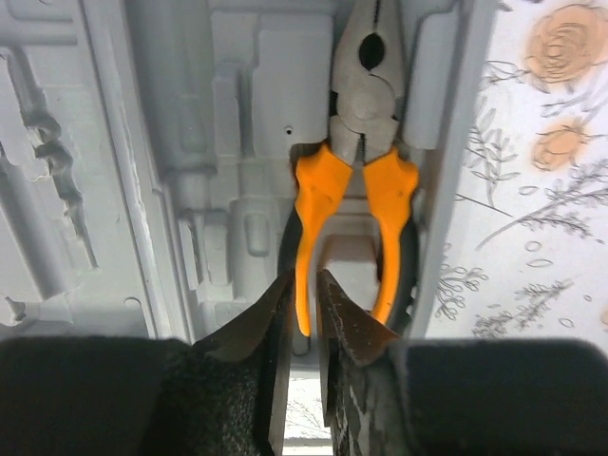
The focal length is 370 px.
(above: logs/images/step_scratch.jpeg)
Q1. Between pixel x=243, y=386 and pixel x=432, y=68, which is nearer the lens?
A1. pixel x=243, y=386

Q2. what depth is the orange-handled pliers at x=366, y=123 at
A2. 13.2 cm

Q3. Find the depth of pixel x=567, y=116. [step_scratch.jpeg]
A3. 14.8 cm

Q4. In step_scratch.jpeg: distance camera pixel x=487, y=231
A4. 17.4 cm

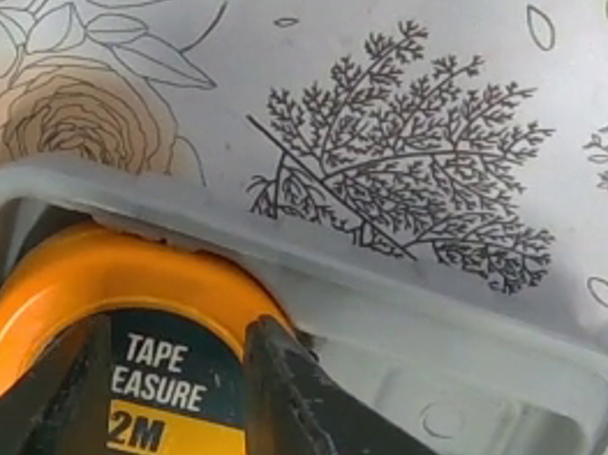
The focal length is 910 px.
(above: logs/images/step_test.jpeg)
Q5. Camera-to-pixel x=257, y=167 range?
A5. 16.7 cm

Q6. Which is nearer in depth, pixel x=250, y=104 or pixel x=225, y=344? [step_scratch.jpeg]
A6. pixel x=225, y=344

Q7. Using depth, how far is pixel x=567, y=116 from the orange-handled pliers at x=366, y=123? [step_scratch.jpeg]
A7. 8.6 cm

